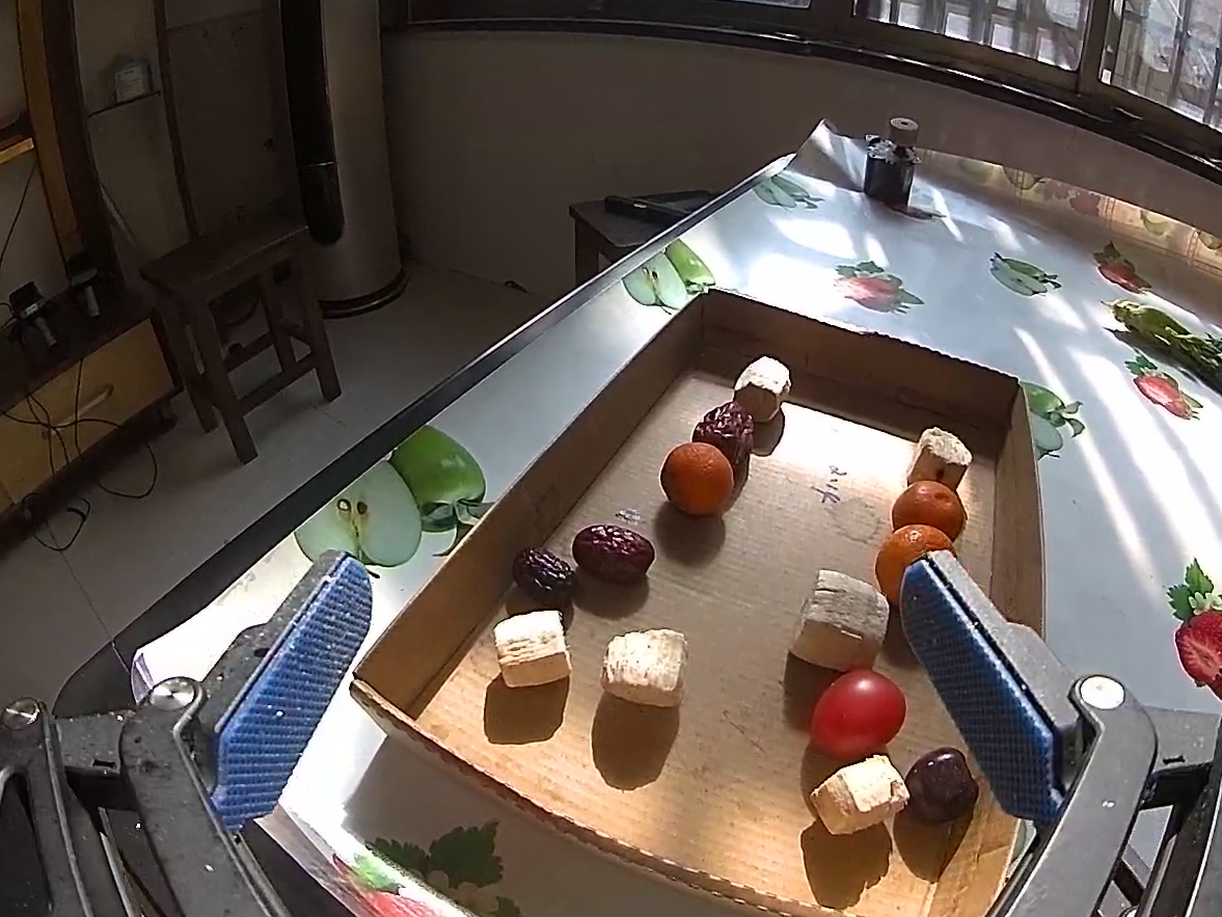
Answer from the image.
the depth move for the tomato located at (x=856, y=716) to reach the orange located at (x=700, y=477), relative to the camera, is farther
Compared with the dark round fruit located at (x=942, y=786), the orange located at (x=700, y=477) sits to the left in the photo.
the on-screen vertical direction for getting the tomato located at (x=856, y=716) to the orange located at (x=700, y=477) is up
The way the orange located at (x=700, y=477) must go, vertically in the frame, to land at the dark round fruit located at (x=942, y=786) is down.
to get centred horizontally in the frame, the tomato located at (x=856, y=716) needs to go left.
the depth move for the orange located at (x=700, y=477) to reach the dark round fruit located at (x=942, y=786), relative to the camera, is closer
